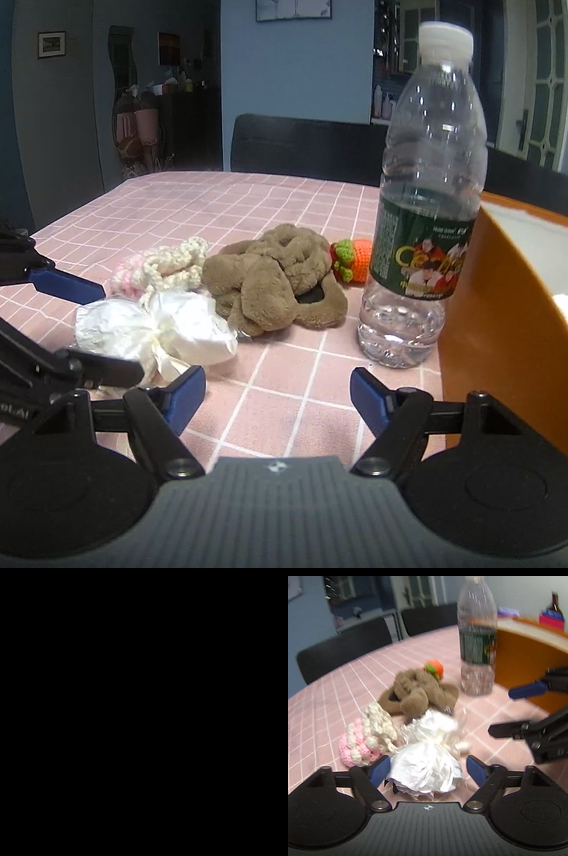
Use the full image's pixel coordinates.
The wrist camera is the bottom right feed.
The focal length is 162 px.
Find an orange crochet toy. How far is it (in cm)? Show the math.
Location: (435, 669)
Edge pixels: (426, 661), (443, 675)
Apparent size = √((443 - 426)² + (675 - 661)²) = 22 px
Physical size ≈ 4.1 cm
Depth = focal length × physical size / apparent size = 162 × 4.1 / 22 = 30.2 cm
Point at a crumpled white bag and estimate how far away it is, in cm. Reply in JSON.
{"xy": [427, 761], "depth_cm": 13.6}
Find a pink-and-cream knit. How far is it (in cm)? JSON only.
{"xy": [367, 735], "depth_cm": 18.4}
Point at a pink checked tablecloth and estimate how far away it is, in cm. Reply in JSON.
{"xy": [319, 705], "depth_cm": 33.7}
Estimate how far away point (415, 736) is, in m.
0.160
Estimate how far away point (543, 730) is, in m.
0.105
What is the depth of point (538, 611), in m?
0.544
